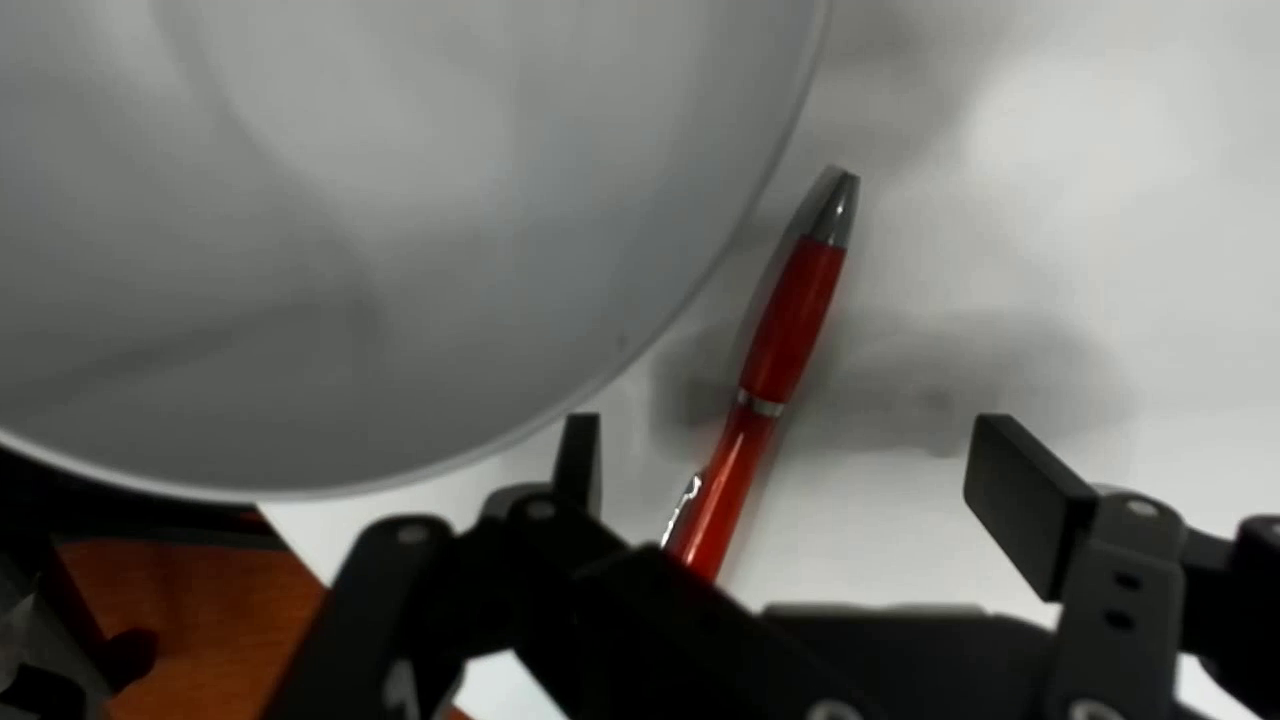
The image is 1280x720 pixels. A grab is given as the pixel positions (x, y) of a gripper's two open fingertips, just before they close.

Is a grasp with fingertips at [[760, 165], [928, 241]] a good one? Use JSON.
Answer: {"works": false, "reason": "slips"}

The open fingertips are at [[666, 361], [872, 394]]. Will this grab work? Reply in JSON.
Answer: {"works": true}

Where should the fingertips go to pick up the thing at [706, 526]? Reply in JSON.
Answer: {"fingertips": [[695, 353], [833, 400]]}

